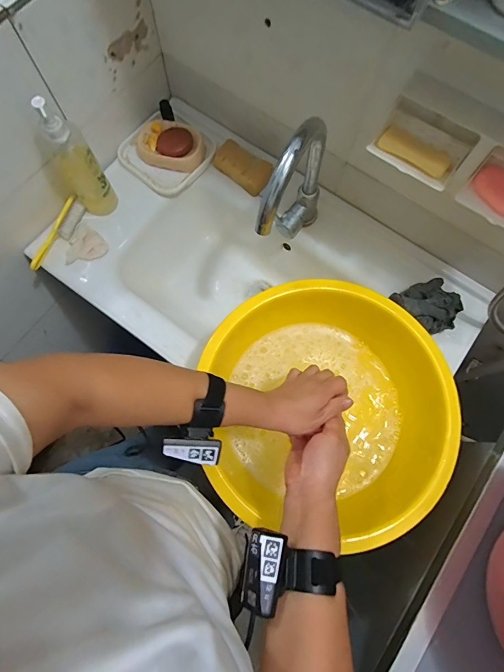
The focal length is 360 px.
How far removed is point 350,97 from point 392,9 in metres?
0.24

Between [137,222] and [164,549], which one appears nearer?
[164,549]

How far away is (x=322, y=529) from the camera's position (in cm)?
36.8

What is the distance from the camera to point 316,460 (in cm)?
40.7

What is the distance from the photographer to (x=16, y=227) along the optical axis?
0.66 meters

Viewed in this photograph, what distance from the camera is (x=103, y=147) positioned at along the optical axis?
723 millimetres

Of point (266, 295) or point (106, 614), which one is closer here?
point (106, 614)

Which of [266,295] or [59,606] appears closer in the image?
[59,606]

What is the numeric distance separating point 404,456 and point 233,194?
0.61m

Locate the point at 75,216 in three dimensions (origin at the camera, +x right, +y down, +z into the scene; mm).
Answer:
(-348, -236, 704)

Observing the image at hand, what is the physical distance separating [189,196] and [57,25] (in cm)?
32.6

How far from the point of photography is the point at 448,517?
56.6 centimetres

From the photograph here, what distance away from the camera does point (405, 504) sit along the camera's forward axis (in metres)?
0.49

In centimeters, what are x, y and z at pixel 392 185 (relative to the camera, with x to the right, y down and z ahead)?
(25.2, -26.9, 63.8)

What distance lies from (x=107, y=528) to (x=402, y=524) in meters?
0.40

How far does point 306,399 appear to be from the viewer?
43.6 cm

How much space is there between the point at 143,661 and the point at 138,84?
0.86 metres

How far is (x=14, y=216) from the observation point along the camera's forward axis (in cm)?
64.6

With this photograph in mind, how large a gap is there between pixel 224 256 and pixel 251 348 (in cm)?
29.2

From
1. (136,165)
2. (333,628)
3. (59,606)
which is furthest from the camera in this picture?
(136,165)

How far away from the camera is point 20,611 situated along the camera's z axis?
166 millimetres

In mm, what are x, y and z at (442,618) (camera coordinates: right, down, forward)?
(267, 397, 500)

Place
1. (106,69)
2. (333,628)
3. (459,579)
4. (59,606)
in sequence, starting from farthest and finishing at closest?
1. (106,69)
2. (459,579)
3. (333,628)
4. (59,606)
